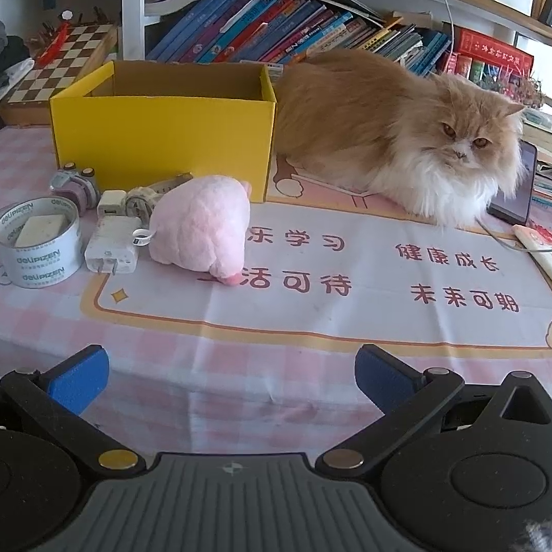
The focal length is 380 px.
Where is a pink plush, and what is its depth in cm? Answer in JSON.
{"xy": [198, 224], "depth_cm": 28.1}
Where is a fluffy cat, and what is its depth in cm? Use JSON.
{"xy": [435, 143], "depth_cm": 39.2}
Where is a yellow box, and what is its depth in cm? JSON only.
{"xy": [144, 122], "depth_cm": 36.4}
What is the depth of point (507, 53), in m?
0.605
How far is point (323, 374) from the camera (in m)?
0.257
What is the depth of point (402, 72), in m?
0.454
